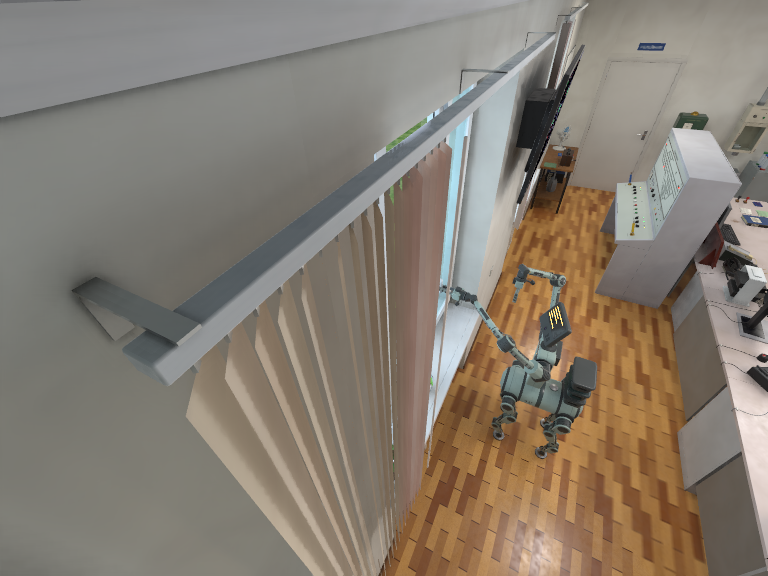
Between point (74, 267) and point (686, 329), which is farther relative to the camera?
point (686, 329)

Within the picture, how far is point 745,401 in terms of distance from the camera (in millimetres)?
2309

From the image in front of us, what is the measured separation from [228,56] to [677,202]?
4.248 meters

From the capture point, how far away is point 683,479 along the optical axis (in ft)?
8.649

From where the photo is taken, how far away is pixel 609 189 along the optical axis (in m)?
6.262

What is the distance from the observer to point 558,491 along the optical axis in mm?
2609

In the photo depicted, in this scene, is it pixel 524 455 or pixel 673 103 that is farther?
pixel 673 103

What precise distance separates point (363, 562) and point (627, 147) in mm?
7045

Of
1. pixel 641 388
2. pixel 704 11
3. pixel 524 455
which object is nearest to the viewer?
pixel 524 455

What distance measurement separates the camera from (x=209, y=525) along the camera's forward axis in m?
0.531

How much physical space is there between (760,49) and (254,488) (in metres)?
7.348

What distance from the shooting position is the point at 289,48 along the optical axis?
0.404 metres

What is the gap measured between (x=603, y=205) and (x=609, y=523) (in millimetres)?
5128

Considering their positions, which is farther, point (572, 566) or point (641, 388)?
point (641, 388)

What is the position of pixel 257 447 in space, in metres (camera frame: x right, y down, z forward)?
(-0.151, 0.190, 0.410)

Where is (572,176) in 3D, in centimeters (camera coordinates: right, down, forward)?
(351.8, -208.1, 641.1)

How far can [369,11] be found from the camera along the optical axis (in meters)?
0.495

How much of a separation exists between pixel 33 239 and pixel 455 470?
3025mm

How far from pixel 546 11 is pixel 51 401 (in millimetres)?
2735

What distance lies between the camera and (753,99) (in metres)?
4.794

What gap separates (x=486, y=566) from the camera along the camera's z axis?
2287mm

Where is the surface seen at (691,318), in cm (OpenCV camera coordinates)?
(294.6, 29.2, 329.1)

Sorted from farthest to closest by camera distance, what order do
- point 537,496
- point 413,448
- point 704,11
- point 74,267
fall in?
1. point 704,11
2. point 537,496
3. point 413,448
4. point 74,267
